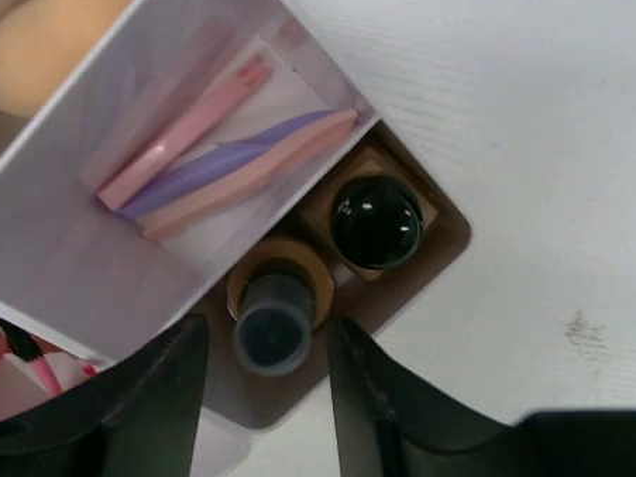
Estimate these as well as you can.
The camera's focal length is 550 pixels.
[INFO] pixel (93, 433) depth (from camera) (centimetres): 6.6
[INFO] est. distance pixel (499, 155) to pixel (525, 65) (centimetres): 3.4
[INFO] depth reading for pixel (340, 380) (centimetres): 11.8
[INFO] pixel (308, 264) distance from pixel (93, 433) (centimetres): 9.7
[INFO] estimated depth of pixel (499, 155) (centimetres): 22.2
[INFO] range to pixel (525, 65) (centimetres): 21.5
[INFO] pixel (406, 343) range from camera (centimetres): 23.9
